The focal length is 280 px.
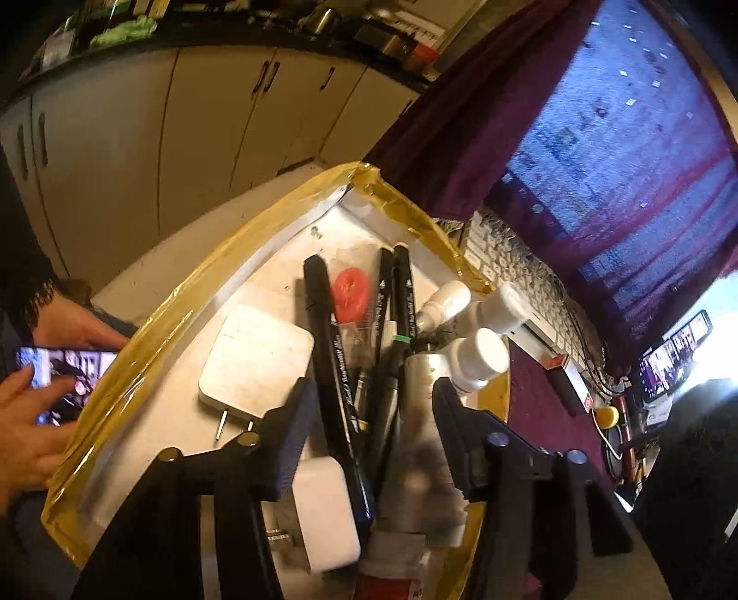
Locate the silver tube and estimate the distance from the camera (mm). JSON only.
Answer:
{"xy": [422, 396], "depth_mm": 137}

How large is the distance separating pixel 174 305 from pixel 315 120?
1.299 meters

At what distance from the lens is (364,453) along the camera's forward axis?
0.395ft

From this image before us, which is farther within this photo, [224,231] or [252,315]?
[224,231]

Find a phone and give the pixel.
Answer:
[55, 369]

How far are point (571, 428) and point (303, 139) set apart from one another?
1368 millimetres

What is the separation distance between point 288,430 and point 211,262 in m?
0.070

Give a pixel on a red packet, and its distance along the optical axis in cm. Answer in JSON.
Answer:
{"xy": [350, 288], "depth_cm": 17.7}

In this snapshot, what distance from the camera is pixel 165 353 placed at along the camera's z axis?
0.093m

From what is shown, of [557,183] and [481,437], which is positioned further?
[557,183]

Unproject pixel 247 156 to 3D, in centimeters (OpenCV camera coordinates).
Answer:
(-44.4, -57.6, 85.2)

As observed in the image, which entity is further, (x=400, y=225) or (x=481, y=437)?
(x=400, y=225)

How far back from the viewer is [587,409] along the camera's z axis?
11.09 inches

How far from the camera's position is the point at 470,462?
71 mm

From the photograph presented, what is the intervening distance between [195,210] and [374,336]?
964mm

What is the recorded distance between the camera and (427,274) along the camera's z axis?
0.241 meters

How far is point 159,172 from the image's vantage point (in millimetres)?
534

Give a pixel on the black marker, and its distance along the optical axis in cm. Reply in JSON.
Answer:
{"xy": [334, 360], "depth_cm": 13.4}

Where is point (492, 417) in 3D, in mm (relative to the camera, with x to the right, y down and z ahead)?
(44, 37, 89)

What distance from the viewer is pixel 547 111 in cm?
21.6

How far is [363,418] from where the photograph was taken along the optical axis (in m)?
0.137

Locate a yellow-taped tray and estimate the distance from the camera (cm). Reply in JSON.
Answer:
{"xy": [159, 332], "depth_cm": 8.4}
